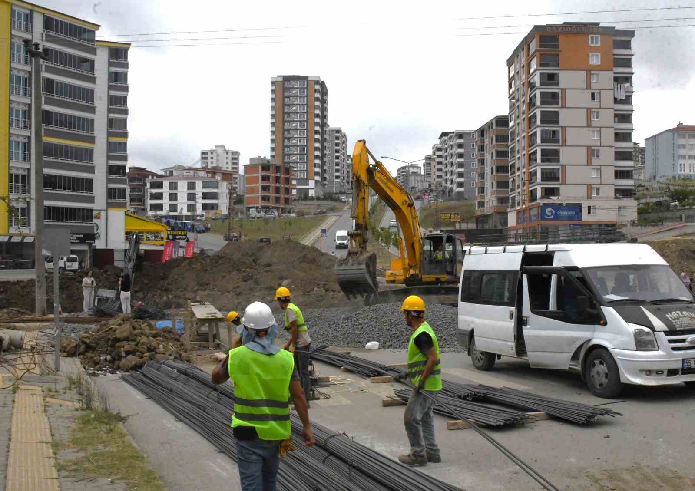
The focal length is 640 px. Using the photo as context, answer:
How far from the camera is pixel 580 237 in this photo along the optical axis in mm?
12891

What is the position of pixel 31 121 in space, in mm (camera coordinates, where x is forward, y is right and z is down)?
(56750, -28172, -11036)

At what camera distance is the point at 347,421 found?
9172 millimetres

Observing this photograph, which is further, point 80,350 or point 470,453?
point 80,350

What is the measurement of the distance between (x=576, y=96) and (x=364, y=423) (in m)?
68.4

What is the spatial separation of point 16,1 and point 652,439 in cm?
6155

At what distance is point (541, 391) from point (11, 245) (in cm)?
5499

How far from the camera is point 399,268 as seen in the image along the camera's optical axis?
26281mm

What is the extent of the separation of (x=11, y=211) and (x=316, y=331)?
9.38 m

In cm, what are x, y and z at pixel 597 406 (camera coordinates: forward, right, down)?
(889, 349, 226)

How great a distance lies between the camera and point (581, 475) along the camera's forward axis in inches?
254

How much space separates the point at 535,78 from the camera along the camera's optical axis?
231ft

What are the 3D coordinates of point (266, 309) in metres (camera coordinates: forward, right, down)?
(4.61, -0.58, 0.46)

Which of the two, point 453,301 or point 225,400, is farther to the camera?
point 453,301

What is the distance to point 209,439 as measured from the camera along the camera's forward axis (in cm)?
803

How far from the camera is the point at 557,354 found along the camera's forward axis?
1075 cm

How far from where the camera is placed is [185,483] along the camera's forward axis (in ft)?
20.8

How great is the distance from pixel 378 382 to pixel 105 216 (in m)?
56.9

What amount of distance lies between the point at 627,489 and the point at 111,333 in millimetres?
12514

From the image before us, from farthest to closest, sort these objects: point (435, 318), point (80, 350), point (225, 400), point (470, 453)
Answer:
point (435, 318) → point (80, 350) → point (225, 400) → point (470, 453)

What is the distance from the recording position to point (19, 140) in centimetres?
5575

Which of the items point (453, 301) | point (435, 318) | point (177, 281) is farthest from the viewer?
point (177, 281)

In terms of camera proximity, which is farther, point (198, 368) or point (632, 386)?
point (198, 368)
